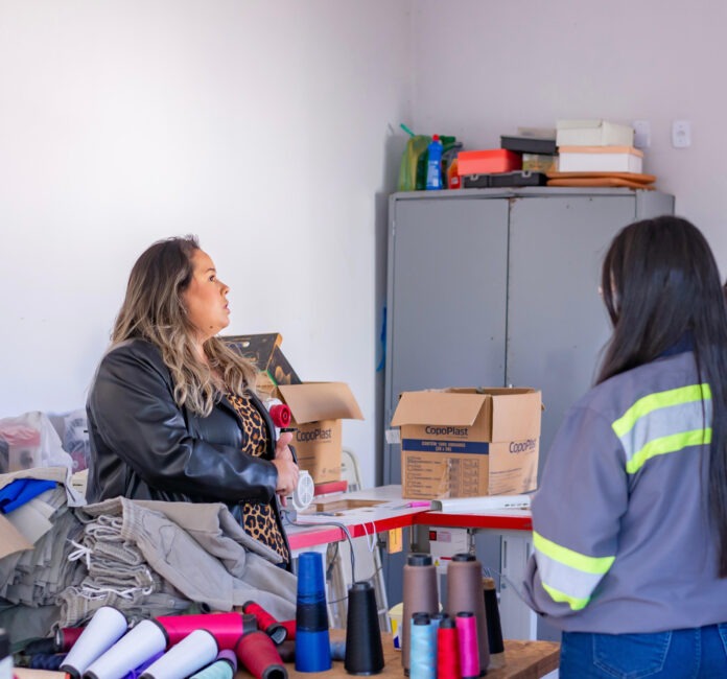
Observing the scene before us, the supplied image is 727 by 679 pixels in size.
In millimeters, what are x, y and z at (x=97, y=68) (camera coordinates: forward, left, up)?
(3824, 905, 923)

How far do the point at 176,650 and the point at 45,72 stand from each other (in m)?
2.36

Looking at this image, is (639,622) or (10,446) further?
(10,446)

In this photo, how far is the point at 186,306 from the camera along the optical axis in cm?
283

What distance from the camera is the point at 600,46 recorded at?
5.43 m

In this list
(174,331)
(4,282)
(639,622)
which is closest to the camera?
(639,622)

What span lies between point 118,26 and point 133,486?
1980 mm

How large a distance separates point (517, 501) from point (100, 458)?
59.3 inches

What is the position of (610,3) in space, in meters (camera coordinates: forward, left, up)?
(5.41, -1.19, 1.62)

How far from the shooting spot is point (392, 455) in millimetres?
5406

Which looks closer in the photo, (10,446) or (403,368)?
(10,446)

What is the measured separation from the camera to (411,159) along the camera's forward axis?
5504 millimetres

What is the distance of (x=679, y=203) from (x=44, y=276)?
9.89 feet

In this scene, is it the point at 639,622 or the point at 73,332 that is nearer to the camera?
the point at 639,622

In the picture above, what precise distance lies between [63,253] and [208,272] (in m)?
0.97

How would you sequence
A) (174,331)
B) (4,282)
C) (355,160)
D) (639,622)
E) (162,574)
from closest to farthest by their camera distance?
(639,622) < (162,574) < (174,331) < (4,282) < (355,160)

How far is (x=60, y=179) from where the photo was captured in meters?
3.66

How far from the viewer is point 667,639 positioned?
5.60ft

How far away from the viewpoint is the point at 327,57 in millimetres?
5172

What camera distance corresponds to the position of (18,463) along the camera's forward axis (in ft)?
10.3

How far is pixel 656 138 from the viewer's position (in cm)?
529

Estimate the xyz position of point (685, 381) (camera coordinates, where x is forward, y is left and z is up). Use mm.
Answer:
(1736, -498, -65)

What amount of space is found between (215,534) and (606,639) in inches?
33.7
